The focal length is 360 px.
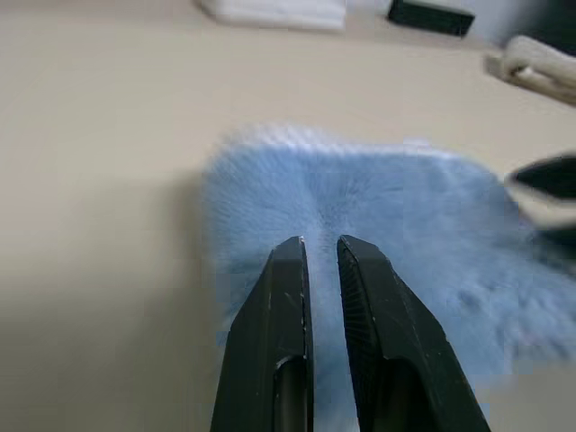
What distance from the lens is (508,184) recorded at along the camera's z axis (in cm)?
24.0

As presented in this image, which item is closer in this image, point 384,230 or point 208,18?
point 384,230

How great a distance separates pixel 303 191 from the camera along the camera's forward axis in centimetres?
13.5

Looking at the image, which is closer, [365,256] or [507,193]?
[365,256]

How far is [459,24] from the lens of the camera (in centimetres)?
67.0

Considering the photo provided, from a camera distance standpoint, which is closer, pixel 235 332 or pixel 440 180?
pixel 235 332

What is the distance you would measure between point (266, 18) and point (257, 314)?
1.472 feet

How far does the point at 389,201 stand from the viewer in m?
0.156

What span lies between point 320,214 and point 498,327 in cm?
7.7

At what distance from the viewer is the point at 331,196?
14.2 centimetres

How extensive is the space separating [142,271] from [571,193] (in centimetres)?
22.9

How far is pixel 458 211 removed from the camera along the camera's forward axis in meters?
0.177

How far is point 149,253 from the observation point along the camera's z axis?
0.469 feet

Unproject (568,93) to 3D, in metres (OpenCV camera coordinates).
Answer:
(0.386, -0.173, 0.482)

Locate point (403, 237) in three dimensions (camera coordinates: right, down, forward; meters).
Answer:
(0.047, 0.008, 0.146)

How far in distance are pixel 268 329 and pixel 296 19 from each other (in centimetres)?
47.3

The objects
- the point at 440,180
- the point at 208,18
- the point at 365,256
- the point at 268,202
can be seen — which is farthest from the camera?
the point at 208,18

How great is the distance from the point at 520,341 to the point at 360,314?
9.5cm

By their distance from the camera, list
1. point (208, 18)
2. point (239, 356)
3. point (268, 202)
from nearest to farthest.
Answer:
point (239, 356), point (268, 202), point (208, 18)

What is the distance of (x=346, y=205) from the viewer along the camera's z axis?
143mm

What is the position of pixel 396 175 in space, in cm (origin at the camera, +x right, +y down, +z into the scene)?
(5.1, -2.0, 16.7)

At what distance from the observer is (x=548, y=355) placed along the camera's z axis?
0.420ft
